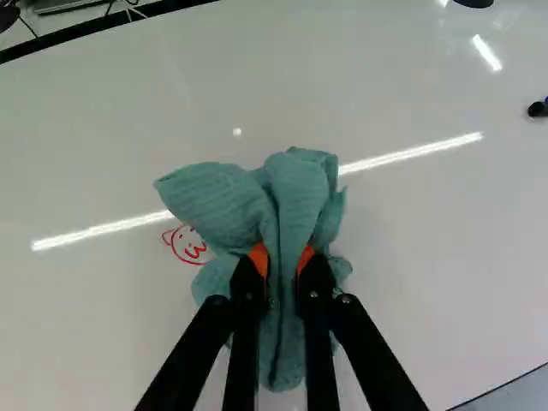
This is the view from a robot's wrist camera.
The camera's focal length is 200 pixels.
### I want the one farther from the camera, pixel [374, 20] or pixel [472, 157]. Answer in a sentence.
Between pixel [374, 20] and pixel [472, 157], the greater distance from the camera belongs to pixel [374, 20].

### Work out whether pixel [408, 361] or pixel [137, 225] is the more distant one. Answer in a sentence.
Comparing how far pixel [408, 361] and pixel [137, 225] are from the camera, the farther is pixel [137, 225].

### In this photo, does pixel [134, 191] lie less than 0.1 meters from the point the shot was taken from? Write 1 for yes and 0 for no.
0

### How far back from the lens is pixel [89, 281]? Answer in a sentence.
Seen from the camera, pixel [89, 281] lies at a depth of 0.204 meters.

### Find the depth of pixel [360, 140]. Answer in a sentence.
Pixel [360, 140] is at a depth of 0.245 meters.

### Give the 3D distance separating pixel [89, 281] and pixel [137, 225]. Answer in a sentence.
Going straight from pixel [89, 281] to pixel [137, 225] covers 0.070 meters.

